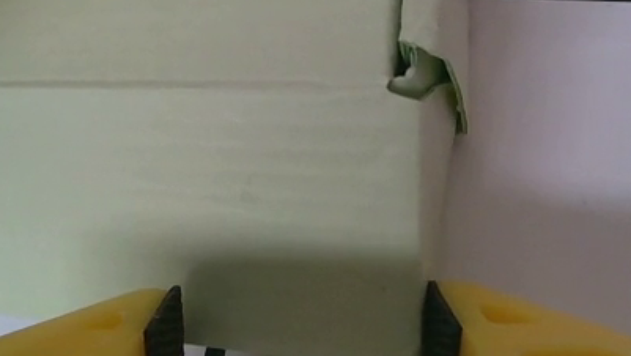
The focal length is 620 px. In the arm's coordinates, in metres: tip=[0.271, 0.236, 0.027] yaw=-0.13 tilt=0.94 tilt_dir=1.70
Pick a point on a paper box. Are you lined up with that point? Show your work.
Paper box: at (166, 60)
Spot straight below the gripper: (299, 319)
Offset right in the picture ≈ -0.016 m
Offset up in the picture ≈ 0.038 m
Picture right, in the arm's axes = (cos(yaw), sin(yaw)) = (cos(-0.13), sin(-0.13)) = (0.992, -0.130)
Picture up, in the arm's axes = (-sin(yaw), cos(yaw)) = (0.130, 0.992)
Move = offset right × picture right + offset up × picture up = -0.016 × (0.992, -0.130) + 0.038 × (0.130, 0.992) = (-0.011, 0.040) m
New position = tip + move = (0.271, 0.236) + (-0.011, 0.040) = (0.260, 0.276) m
Distance to move = √((-0.011)² + 0.040²) = 0.041 m
Lined up (within 0.02 m)? 0.041 ≥ 0.02, so no
